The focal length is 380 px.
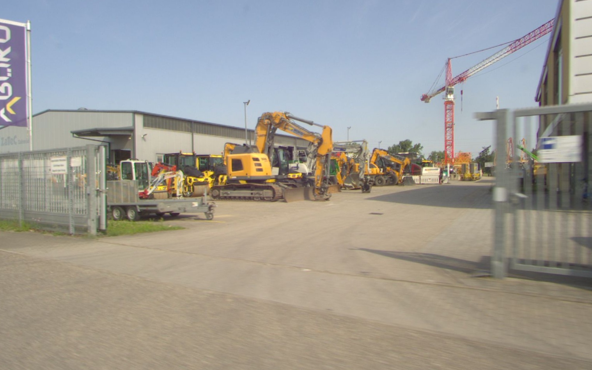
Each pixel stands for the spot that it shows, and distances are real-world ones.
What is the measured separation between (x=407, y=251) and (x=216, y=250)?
3583 mm

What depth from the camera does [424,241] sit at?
8178 mm

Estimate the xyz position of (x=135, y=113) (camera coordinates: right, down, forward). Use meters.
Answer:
(-16.83, -7.22, 39.55)

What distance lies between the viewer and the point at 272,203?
18883 millimetres

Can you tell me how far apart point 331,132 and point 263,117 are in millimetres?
4294

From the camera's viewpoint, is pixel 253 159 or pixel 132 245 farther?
pixel 253 159

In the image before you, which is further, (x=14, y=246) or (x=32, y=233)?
(x=32, y=233)

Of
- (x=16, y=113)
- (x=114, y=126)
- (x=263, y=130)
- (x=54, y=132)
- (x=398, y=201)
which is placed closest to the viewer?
(x=16, y=113)

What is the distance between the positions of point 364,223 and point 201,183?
1703 cm

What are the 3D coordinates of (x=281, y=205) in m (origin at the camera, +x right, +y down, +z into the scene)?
(-0.69, 0.92, 18.20)

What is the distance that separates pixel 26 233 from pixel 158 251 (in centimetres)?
485

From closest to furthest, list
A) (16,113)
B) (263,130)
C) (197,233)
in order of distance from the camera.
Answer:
(197,233) → (16,113) → (263,130)

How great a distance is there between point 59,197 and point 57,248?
9.43ft

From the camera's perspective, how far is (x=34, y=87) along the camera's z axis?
11.7 meters

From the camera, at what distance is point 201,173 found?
26447 mm

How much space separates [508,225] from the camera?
4929 mm

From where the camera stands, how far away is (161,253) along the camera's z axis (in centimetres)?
719

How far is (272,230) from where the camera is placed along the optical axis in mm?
10184

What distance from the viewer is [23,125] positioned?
11531 mm

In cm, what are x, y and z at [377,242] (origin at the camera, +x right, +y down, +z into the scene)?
(175, 118, 835)

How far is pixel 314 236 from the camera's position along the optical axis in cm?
922

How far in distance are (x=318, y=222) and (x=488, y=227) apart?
4665 mm
